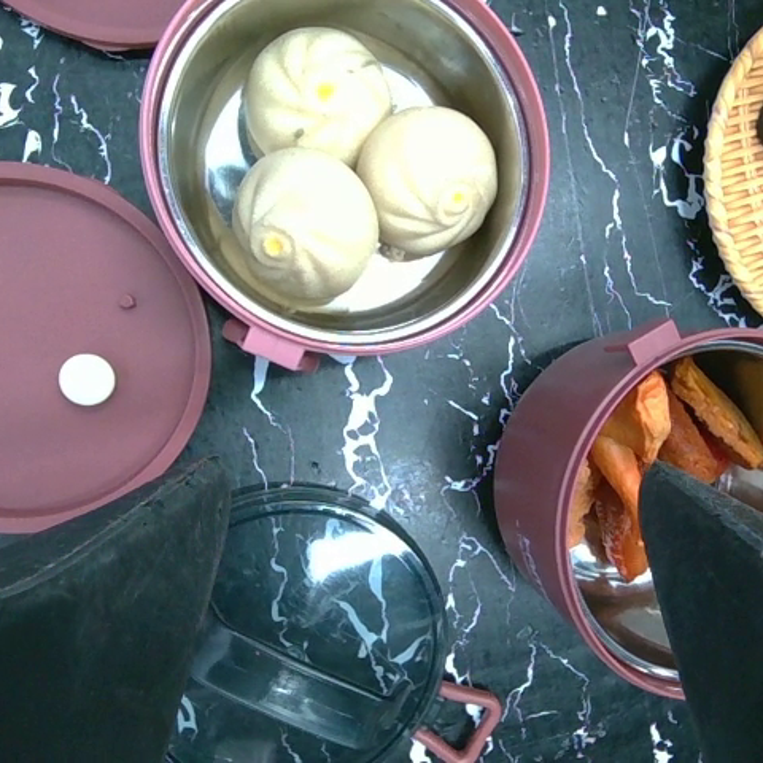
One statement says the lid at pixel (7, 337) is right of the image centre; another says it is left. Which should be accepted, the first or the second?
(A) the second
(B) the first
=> A
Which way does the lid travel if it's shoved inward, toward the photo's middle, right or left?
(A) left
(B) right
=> B
